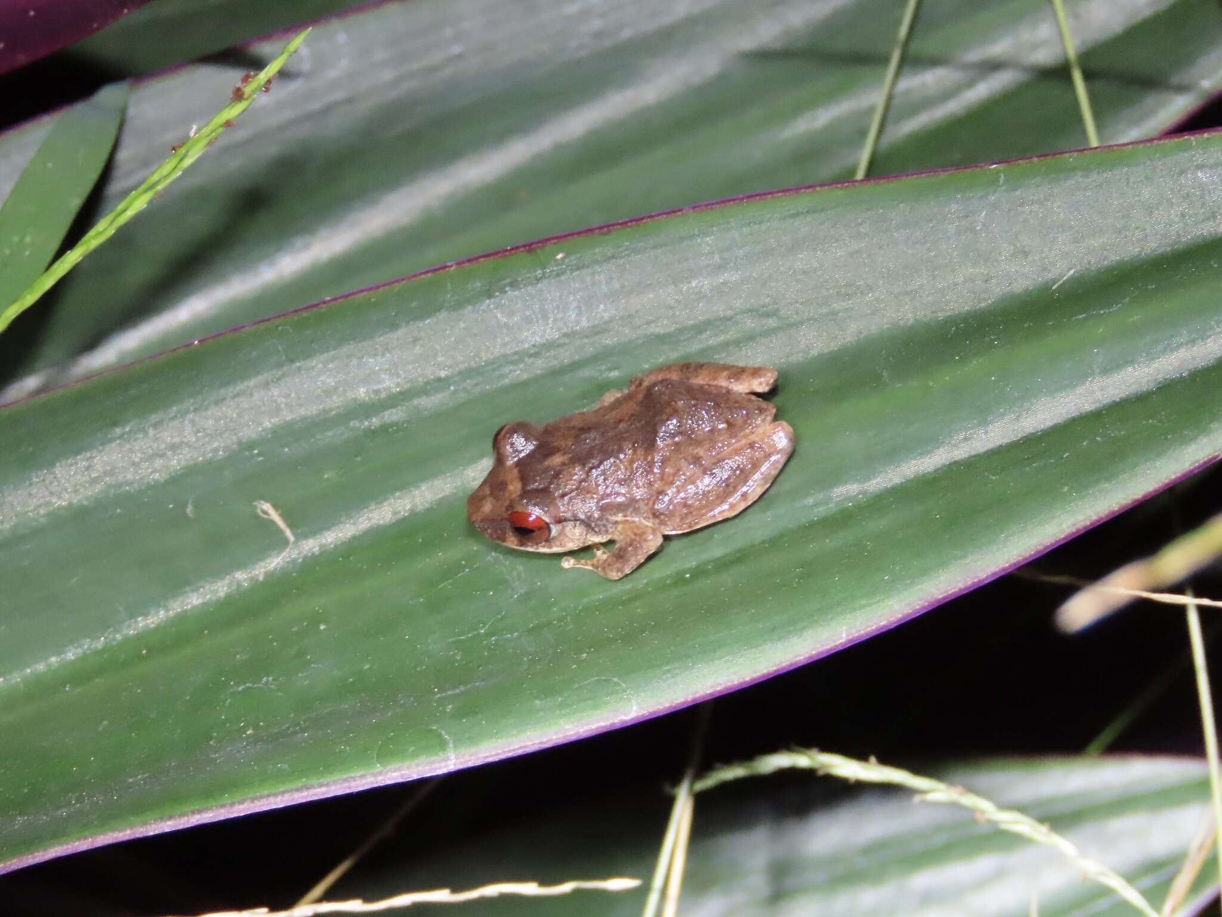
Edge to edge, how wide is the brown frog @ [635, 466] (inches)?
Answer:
0.5 inches.
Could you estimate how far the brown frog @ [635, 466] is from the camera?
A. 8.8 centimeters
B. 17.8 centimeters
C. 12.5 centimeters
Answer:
A
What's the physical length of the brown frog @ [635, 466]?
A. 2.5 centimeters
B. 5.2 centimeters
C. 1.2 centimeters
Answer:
A
